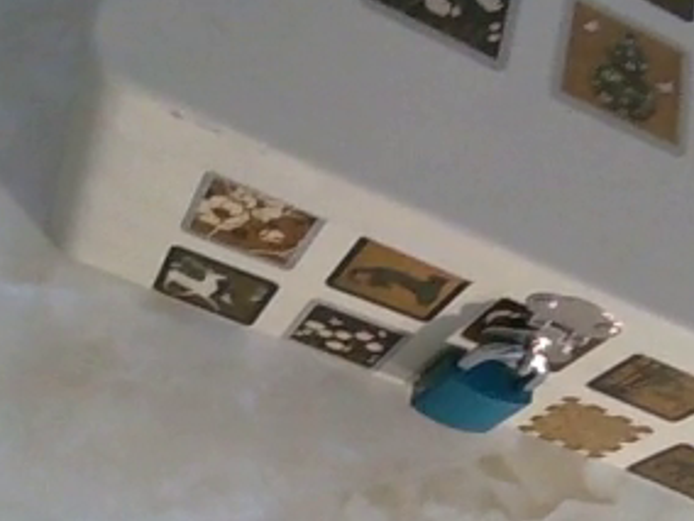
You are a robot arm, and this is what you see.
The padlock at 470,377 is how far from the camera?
9.9 inches
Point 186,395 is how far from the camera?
9.9 inches
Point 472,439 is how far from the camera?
10.9 inches
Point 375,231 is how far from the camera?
8.2 inches
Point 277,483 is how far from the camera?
9.9 inches
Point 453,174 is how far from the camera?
8.1 inches
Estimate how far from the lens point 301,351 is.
10.6 inches
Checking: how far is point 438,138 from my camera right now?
8.2 inches
